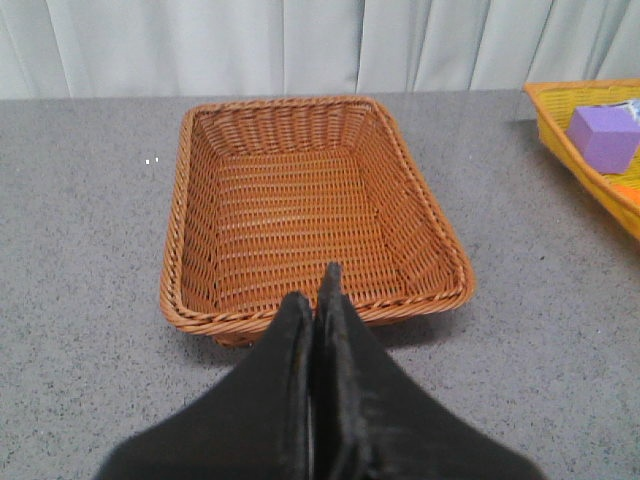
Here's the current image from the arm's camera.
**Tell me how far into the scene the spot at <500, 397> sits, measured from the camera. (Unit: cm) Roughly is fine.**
38

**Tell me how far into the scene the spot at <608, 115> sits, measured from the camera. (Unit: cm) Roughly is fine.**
59

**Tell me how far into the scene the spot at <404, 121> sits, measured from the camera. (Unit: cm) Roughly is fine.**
71

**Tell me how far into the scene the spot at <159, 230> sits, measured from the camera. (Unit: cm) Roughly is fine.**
51

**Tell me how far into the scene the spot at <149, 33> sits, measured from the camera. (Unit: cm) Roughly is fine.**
69

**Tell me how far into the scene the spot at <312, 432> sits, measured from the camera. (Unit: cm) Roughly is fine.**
10

